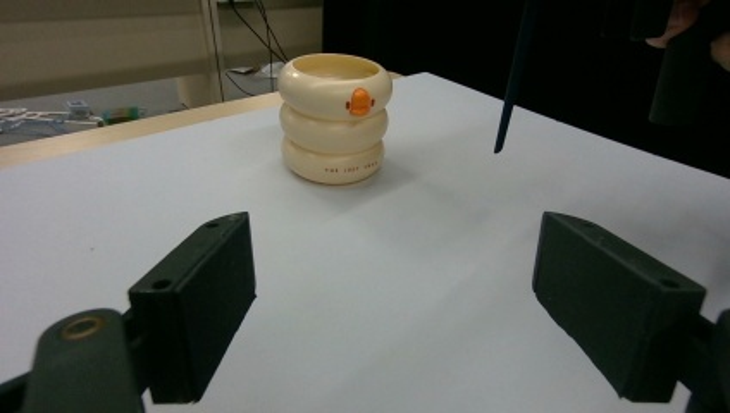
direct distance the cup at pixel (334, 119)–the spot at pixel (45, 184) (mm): 262
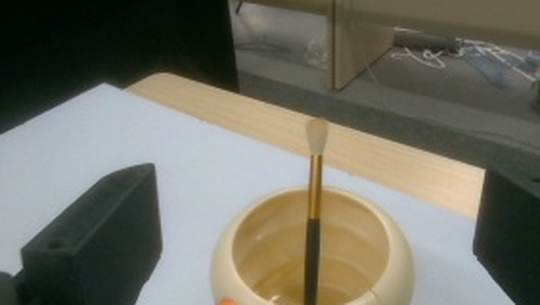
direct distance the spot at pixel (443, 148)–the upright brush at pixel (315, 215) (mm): 1475
